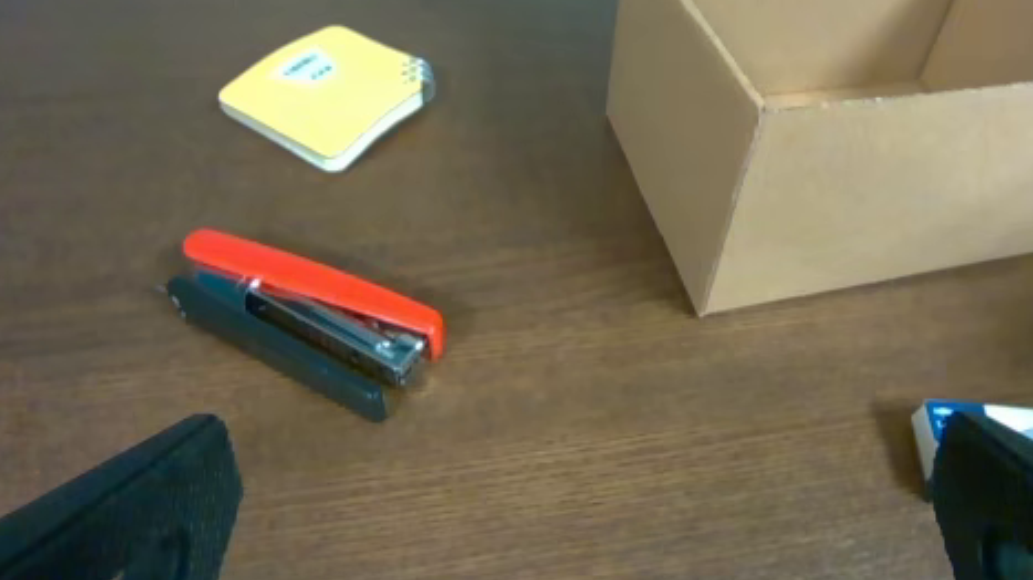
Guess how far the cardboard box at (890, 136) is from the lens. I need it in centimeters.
23.9 cm.
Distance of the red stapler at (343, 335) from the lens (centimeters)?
24.6 cm.
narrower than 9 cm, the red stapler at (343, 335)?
Yes.
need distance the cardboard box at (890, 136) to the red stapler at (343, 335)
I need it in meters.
0.197 m.
